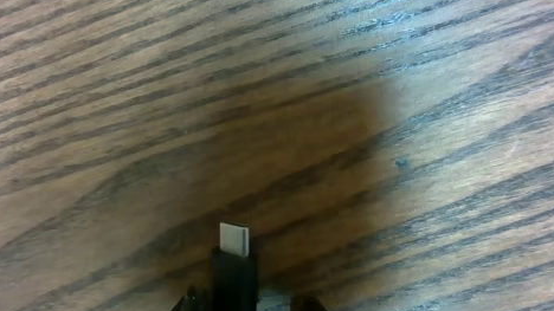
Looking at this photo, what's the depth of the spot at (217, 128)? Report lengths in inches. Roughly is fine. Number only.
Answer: 4
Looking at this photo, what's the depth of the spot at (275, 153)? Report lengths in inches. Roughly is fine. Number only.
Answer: 4
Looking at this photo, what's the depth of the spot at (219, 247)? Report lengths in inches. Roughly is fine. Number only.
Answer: 4
